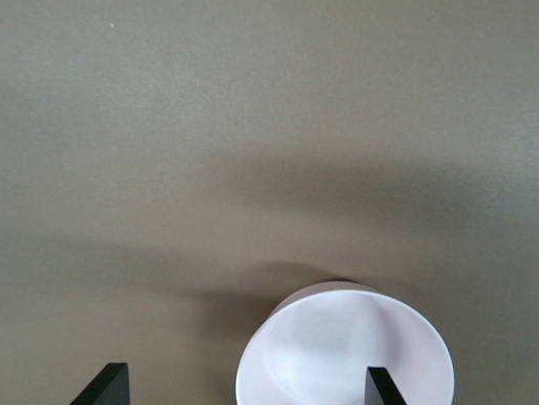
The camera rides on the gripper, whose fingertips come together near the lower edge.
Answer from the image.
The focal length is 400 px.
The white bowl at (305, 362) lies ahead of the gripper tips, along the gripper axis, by 3.8 in.
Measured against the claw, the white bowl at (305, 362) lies right.
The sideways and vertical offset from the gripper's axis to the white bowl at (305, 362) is 1.2 in right and 1.1 in down.
